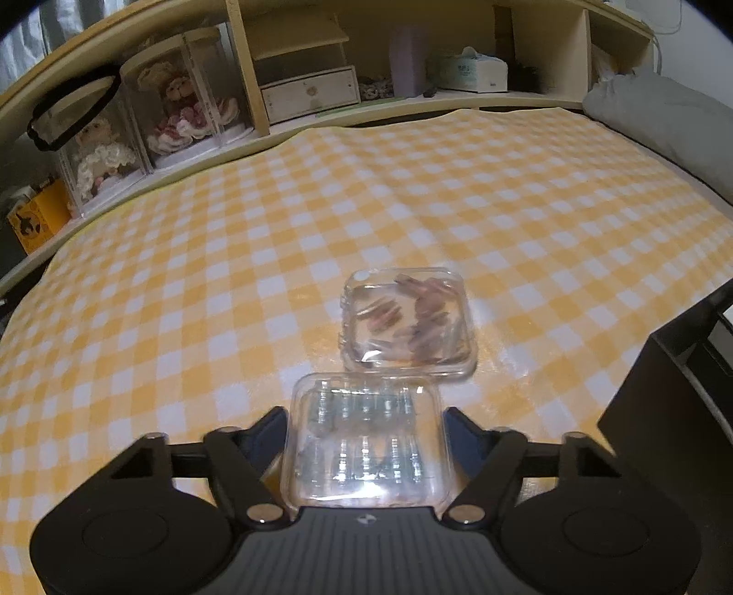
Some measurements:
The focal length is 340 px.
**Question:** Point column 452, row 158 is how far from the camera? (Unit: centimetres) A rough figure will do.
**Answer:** 35 cm

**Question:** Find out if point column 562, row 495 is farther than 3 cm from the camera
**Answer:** yes

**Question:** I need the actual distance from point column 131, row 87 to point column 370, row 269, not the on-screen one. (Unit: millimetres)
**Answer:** 552 mm

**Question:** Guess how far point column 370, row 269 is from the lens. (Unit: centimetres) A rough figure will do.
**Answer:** 23 cm

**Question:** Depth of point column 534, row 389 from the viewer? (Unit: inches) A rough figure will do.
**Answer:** 7 in

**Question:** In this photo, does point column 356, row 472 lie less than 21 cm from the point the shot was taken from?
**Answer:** yes

